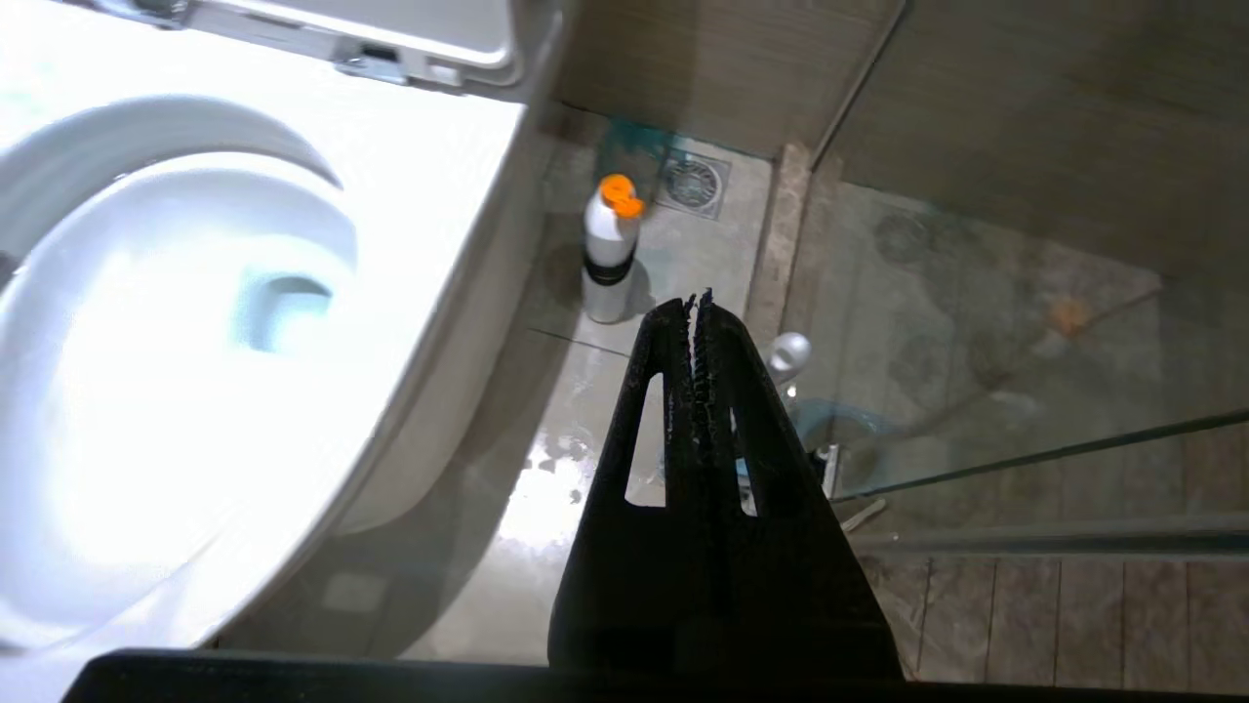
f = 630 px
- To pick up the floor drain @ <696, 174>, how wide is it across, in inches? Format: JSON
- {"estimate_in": 4}
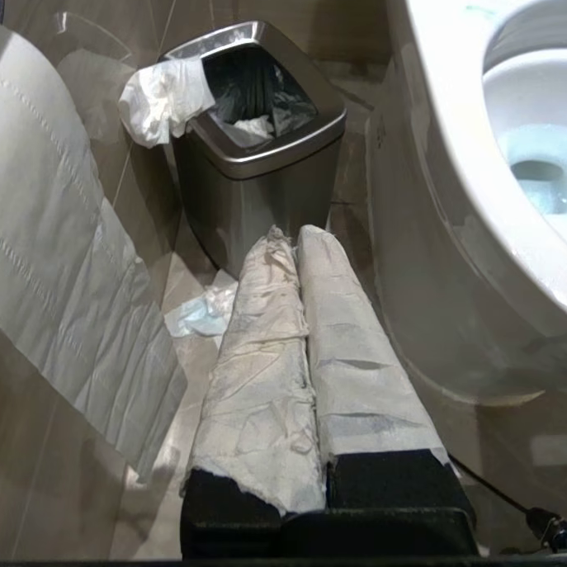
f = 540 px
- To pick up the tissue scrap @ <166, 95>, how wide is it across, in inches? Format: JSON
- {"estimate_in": 4}
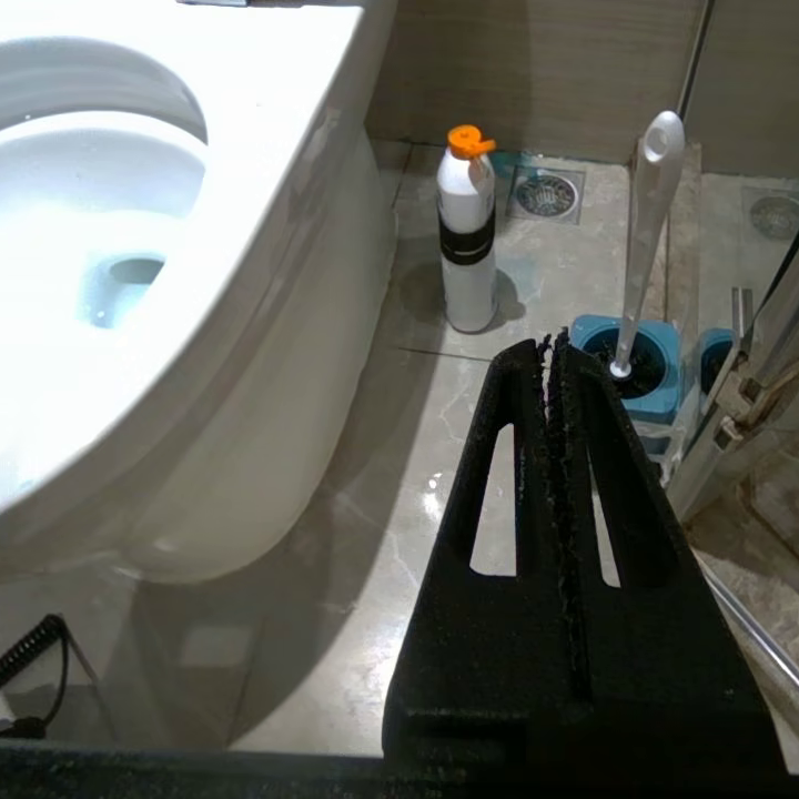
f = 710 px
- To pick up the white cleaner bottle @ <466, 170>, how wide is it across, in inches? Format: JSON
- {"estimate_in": 2}
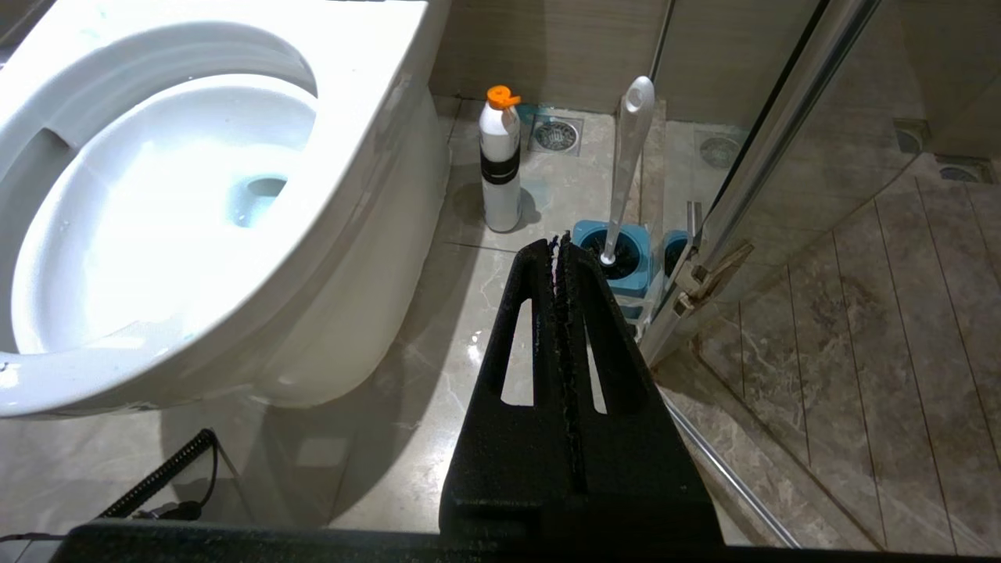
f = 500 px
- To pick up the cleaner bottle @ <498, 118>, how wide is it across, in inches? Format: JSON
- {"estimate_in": 2}
